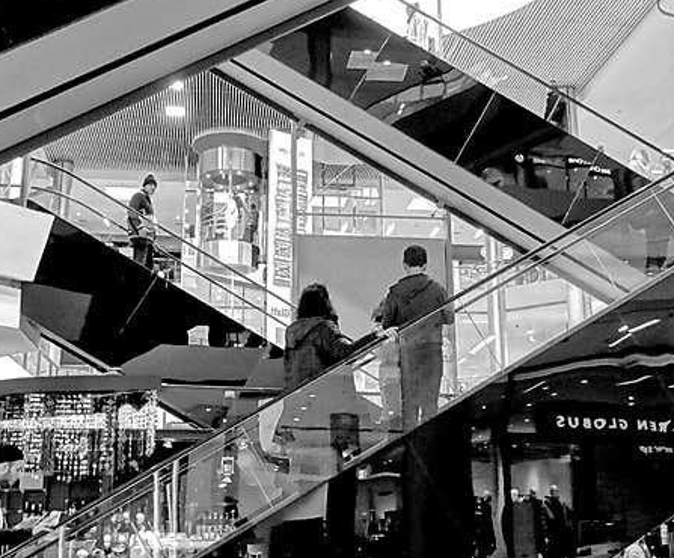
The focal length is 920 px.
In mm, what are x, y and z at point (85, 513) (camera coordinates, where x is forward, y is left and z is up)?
(5374, 1484, -1384)

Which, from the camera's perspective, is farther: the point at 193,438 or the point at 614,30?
the point at 614,30

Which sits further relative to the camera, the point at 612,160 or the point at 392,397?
the point at 612,160

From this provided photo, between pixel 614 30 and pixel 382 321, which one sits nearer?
pixel 382 321

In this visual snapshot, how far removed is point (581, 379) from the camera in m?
5.61

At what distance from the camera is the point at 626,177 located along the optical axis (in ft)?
32.8

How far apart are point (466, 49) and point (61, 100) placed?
205 inches

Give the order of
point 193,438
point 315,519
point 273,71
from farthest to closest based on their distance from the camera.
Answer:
point 193,438
point 273,71
point 315,519

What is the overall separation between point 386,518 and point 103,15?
3.58 m

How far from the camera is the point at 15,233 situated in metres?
11.0

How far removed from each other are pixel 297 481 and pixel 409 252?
5.74 ft

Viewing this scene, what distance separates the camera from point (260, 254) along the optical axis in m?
15.2

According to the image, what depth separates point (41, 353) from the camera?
45.3ft

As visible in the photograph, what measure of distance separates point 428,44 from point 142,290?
483 centimetres

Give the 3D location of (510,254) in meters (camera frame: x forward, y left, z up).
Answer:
(14.30, -2.70, 0.38)

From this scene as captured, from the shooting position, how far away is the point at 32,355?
50.1 ft

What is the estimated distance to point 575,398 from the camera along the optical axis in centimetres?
556

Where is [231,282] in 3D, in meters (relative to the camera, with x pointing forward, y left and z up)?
(12.39, 1.42, -0.06)

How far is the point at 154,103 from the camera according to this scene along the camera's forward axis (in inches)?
685

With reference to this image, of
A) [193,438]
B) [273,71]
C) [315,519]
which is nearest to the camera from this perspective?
[315,519]

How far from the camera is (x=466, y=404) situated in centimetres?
546

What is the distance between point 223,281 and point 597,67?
10.1 meters

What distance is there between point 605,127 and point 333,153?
164 inches
